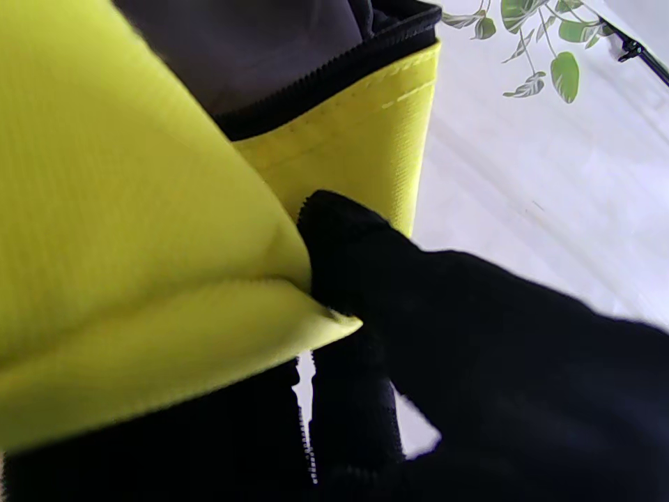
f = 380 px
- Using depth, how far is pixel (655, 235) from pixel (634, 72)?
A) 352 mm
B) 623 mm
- A)
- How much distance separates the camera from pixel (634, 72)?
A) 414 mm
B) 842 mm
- B)
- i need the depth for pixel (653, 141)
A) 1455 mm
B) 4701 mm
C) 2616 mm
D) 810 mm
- D)
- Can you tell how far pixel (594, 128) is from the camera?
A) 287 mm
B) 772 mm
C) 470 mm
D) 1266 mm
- B)
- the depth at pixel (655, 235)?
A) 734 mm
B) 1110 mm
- A)
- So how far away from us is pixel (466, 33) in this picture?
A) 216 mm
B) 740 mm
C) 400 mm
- B)
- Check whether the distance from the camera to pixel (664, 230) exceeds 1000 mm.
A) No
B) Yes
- A)
